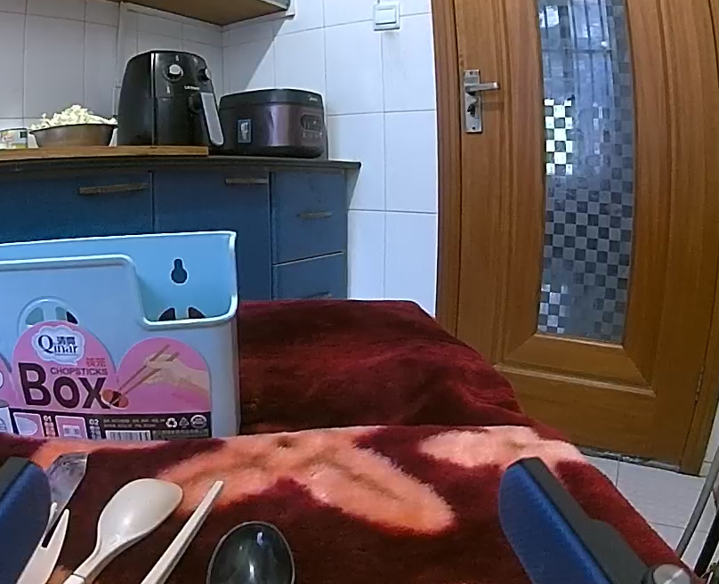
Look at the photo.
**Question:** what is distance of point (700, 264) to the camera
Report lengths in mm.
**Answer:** ~1223 mm.

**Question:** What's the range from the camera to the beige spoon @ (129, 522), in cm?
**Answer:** ~18.9 cm.

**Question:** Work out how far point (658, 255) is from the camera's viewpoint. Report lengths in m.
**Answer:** ~1.281 m.

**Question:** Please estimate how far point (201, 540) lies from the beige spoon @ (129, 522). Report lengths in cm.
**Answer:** ~3.0 cm.

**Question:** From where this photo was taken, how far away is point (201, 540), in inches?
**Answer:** ~7.6 in.

